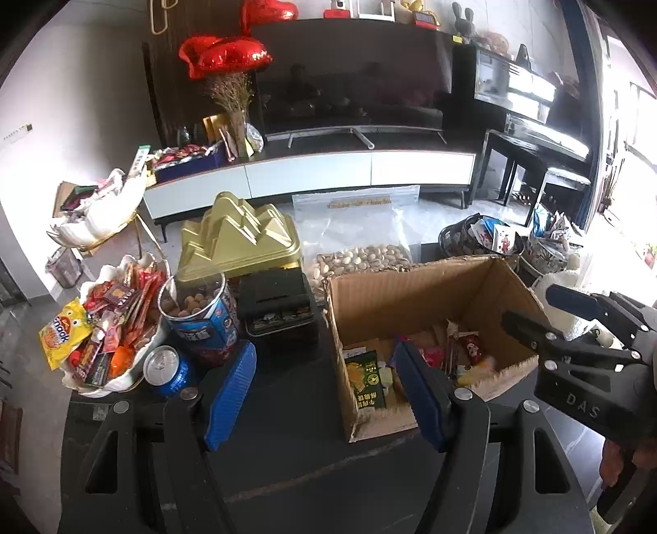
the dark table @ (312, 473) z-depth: 0.242 meters
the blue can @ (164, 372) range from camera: 0.228 meters
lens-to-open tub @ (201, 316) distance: 0.258 meters
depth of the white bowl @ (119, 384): 0.223 meters
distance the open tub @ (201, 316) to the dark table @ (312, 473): 0.230 meters
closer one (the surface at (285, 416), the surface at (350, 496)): the surface at (350, 496)
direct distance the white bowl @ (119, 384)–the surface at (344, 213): 0.410 meters
